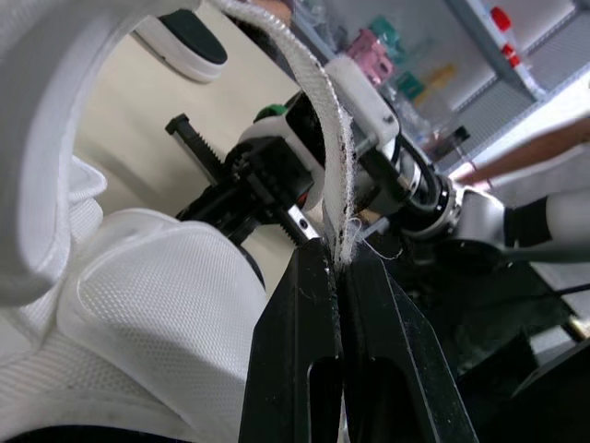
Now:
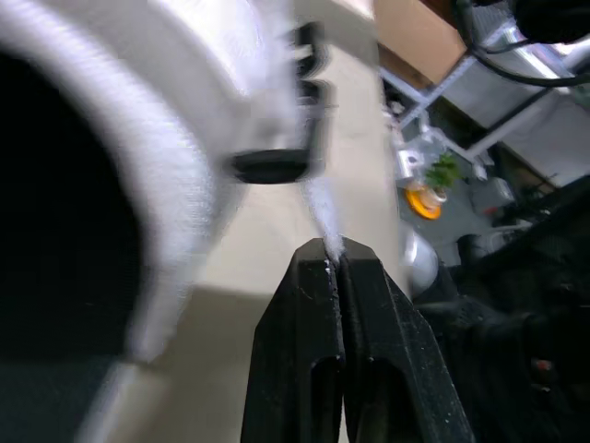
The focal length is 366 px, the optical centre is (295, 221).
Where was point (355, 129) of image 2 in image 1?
hidden
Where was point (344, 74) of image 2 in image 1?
hidden
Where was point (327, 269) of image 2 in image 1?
on the gripper
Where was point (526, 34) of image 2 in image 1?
[437, 260]
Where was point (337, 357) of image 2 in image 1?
on the gripper
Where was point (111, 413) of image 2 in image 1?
out of view
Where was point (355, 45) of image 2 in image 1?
hidden
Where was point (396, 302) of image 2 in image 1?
on the gripper
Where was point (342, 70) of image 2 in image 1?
hidden
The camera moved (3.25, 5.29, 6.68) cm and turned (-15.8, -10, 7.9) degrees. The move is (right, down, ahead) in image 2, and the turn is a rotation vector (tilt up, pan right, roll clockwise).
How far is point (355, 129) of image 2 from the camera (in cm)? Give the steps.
Same point in image 1: hidden, so can't triangulate
Depth by eye ≈ 19.8 cm
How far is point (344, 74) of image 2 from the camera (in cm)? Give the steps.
Same point in image 1: hidden, so can't triangulate
Depth by eye ≈ 22.3 cm
